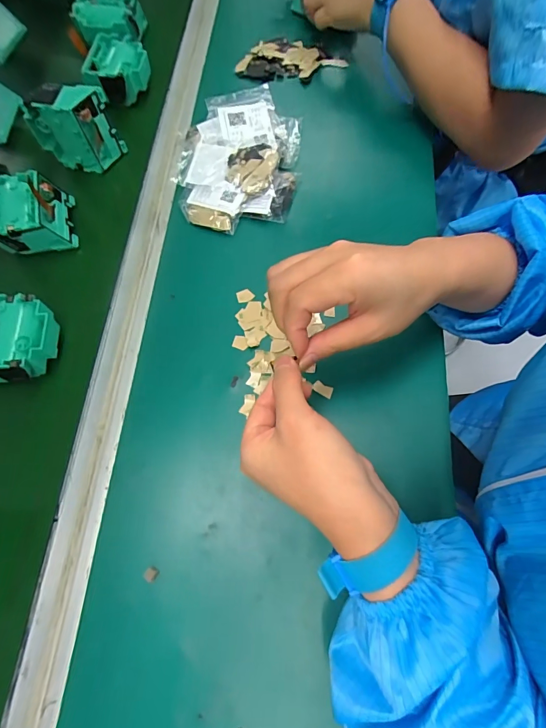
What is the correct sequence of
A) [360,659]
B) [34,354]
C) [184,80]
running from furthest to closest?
[184,80]
[34,354]
[360,659]

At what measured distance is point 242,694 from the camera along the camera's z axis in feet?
0.873

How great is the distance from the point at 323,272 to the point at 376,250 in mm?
40

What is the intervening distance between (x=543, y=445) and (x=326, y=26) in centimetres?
58.0

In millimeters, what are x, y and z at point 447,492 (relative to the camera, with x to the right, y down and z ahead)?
(185, 136, 371)

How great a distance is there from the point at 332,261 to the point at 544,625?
24.9 cm

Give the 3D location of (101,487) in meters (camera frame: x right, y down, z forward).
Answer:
(-0.146, 0.110, 0.337)

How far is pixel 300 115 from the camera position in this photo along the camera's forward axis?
1.638 feet

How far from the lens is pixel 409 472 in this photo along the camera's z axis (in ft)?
1.244

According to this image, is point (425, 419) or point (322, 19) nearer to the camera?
point (425, 419)

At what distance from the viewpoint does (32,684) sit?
283mm

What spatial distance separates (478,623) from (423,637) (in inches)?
1.24

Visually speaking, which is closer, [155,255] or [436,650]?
[436,650]

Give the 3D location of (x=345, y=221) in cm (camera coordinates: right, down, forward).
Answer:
(10.7, -19.6, 54.2)

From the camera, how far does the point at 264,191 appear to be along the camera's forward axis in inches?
17.55

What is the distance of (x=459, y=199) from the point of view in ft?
1.873

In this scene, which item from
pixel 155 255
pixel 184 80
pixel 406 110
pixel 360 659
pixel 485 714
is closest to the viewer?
pixel 485 714

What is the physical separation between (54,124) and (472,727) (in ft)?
2.000

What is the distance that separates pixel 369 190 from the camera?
519 millimetres

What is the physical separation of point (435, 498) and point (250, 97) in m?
0.519

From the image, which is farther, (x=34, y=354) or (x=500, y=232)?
(x=34, y=354)

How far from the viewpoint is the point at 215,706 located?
0.866 ft

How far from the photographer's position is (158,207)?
461 mm
